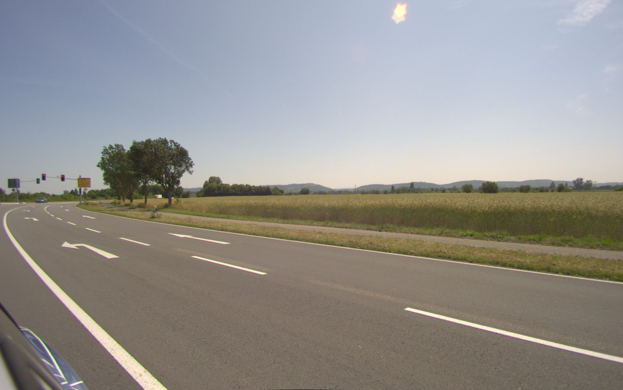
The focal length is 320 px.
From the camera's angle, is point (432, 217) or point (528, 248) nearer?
point (528, 248)

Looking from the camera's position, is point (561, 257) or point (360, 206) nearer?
point (561, 257)

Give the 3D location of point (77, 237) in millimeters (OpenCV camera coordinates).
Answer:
(-9318, 1721, 13180)

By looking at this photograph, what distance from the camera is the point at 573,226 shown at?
40.4 ft

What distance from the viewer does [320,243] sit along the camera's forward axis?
11206 millimetres

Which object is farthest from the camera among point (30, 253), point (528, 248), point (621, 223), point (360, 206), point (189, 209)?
point (189, 209)

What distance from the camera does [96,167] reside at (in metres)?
65.1

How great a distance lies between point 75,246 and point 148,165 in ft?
117

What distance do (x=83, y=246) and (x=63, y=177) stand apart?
236ft

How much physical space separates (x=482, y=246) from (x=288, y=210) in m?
14.6

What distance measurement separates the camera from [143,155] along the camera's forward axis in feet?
134

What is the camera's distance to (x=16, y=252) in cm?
934

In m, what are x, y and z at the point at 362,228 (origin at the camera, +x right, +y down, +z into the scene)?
(2.84, 1.73, 16.51)

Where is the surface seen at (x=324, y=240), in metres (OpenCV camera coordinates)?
(0.65, 1.61, 11.40)

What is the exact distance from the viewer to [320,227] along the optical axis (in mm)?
18585

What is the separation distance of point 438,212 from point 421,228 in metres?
1.14

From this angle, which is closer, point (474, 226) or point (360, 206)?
point (474, 226)

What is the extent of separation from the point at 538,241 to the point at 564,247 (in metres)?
0.89

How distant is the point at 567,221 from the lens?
1238 centimetres

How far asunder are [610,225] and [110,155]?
7462 centimetres

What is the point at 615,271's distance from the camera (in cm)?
650

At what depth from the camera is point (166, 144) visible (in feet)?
145

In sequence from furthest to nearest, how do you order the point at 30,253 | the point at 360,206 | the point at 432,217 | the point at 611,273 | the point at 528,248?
the point at 360,206 → the point at 432,217 → the point at 528,248 → the point at 30,253 → the point at 611,273
